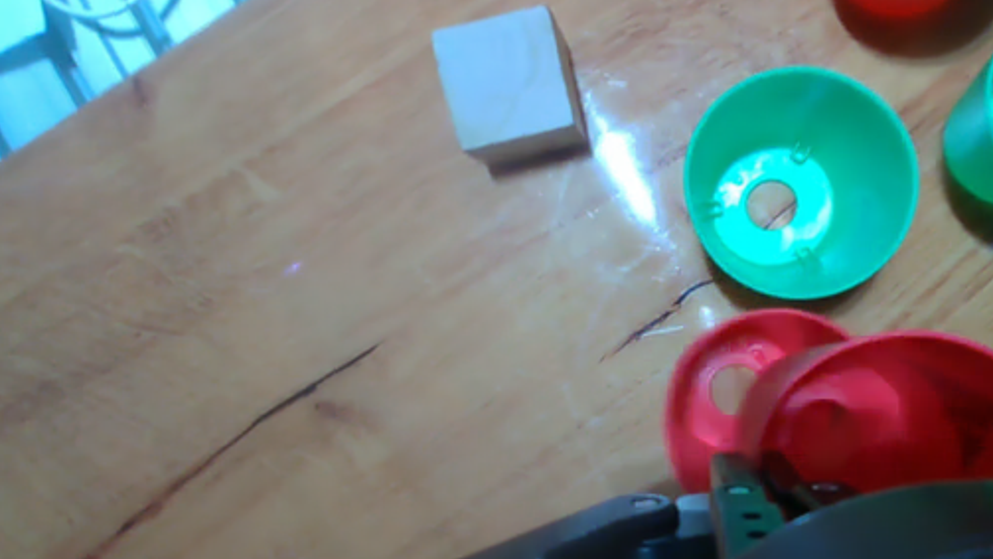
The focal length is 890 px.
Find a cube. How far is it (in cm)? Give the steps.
Position in the image: (502, 56)
Endpoints: (449, 101), (571, 73)
Apparent size = sqrt((571 - 449)**2 + (101 - 73)**2) = 125 px
True size ~ 4.8 cm
Depth = focal length * true size / apparent size = 890 * 4.8 / 125 = 34.2 cm
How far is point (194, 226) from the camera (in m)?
0.410
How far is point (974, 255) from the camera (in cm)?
37.8
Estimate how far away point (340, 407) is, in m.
0.402
